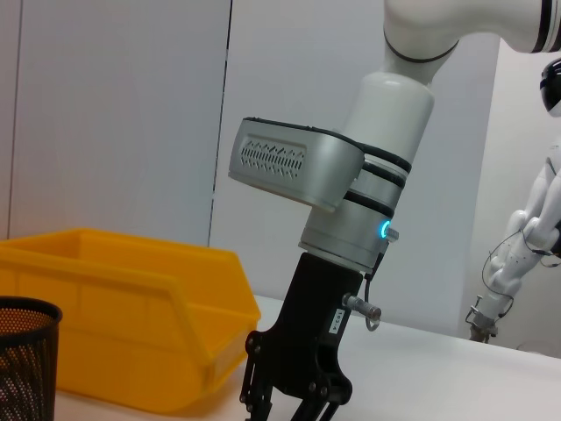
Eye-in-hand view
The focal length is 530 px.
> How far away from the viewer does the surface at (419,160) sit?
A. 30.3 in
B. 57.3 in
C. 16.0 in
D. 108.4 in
A.
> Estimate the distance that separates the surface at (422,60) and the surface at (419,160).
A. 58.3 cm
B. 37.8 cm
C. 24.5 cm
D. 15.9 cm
B.
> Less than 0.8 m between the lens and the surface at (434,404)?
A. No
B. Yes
B.
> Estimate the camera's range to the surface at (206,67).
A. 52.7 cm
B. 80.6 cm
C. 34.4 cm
B.
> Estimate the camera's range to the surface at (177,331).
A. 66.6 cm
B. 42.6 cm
B.
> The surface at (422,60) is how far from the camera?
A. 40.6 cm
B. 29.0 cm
A.
